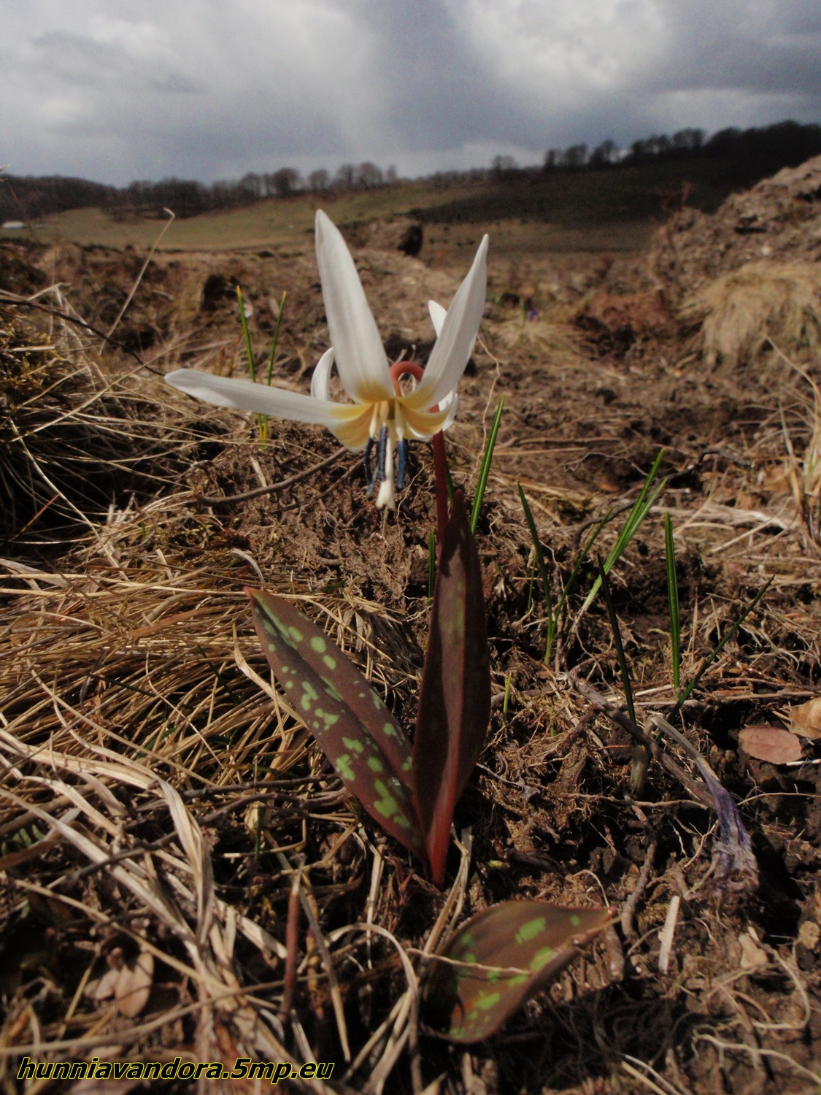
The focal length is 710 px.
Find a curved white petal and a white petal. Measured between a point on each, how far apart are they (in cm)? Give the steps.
Curved white petal: pixel (262, 398), depth ≈ 13.3 cm
White petal: pixel (350, 319), depth ≈ 12.8 cm
Gap across the image ≈ 2.1 cm
Depth gap = 13.3 - 12.8 = 0.5 cm
Total distance = √(gap across the image² + depth gap²) = √(2.1² + 0.5²) = 2.2 cm
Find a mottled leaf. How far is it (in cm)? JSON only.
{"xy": [452, 688], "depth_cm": 14.8}
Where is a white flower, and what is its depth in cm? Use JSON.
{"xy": [363, 363], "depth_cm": 13.4}
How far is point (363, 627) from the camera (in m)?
0.212
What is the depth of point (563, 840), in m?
0.176
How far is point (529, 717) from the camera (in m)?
0.203
